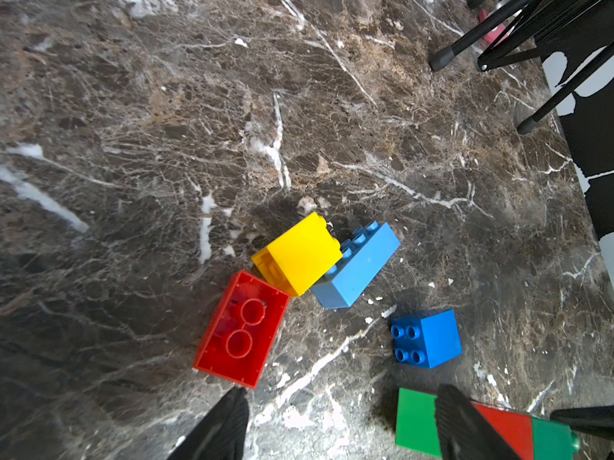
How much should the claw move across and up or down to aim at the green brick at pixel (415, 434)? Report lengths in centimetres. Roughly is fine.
Right by 5 centimetres, down by 10 centimetres.

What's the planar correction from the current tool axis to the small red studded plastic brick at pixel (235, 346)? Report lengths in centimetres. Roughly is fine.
Left by 5 centimetres, down by 2 centimetres.

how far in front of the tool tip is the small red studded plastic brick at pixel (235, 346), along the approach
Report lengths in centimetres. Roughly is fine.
About 4 centimetres.

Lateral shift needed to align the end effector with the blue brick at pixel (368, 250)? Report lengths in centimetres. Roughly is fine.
Right by 2 centimetres.

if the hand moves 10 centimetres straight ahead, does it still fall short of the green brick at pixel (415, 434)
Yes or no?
No.

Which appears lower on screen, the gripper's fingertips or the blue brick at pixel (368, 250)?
The gripper's fingertips.

